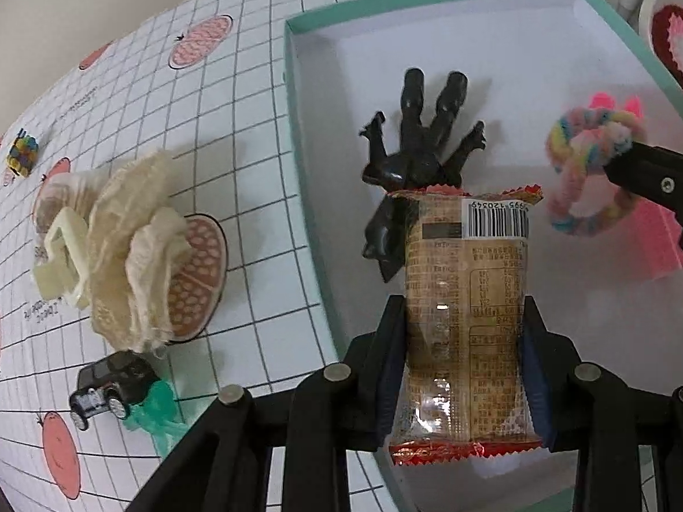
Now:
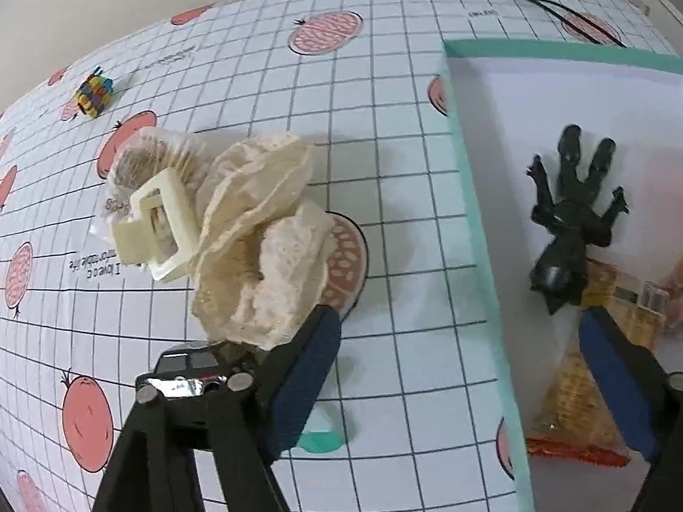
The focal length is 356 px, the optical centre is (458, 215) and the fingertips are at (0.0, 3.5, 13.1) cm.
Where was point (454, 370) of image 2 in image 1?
[313, 352]
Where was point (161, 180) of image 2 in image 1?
[61, 219]
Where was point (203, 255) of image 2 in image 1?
[89, 277]
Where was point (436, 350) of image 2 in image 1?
[293, 334]
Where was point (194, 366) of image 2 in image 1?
[97, 377]
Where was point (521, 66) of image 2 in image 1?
[378, 24]
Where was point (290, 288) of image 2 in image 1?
[140, 292]
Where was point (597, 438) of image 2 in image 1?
[480, 427]
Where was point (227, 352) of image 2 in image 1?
[116, 360]
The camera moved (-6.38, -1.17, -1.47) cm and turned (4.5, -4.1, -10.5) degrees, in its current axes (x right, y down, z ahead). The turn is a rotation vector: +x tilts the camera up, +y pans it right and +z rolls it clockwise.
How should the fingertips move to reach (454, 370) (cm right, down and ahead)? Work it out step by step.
Same point in image 1: (313, 352)
Lens distortion: too large to triangulate
Estimated depth ≈ 15.4 cm
Right of the camera ≈ -0.2 cm
Down from the camera ≈ 7.2 cm
From the fingertips = (right, down, depth) - fingertips = (-0.2, 7.2, 15.4) - (0.0, 3.5, 13.1) = (-0.2, 3.7, 2.3) cm
Between the fingers? no
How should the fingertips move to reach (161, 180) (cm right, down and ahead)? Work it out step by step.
Same point in image 1: (61, 219)
Lens distortion: too large to triangulate
Estimated depth ≈ 13.3 cm
Right of the camera ≈ -15.0 cm
Down from the camera ≈ -1.8 cm
From the fingertips = (right, down, depth) - fingertips = (-15.0, -1.8, 13.3) - (0.0, 3.5, 13.1) = (-15.0, -5.3, 0.2) cm
Between the fingers? no
